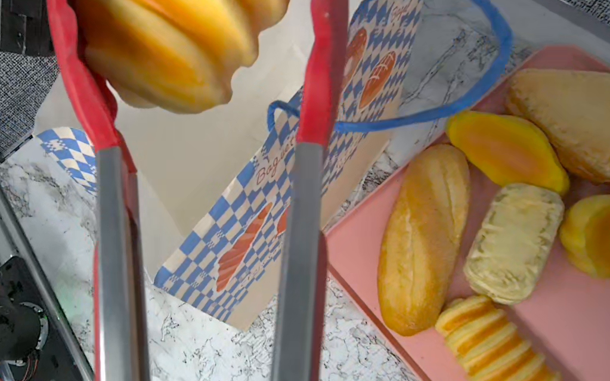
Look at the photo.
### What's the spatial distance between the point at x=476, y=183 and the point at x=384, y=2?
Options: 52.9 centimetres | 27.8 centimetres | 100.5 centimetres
27.8 centimetres

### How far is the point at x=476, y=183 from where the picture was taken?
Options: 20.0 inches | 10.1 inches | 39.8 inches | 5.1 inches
20.0 inches

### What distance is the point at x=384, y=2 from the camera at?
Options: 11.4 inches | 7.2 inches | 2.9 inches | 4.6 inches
11.4 inches

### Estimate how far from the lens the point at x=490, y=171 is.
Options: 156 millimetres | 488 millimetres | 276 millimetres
488 millimetres

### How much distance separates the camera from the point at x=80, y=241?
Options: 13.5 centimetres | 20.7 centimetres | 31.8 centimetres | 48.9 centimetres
48.9 centimetres

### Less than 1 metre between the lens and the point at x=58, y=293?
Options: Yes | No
Yes

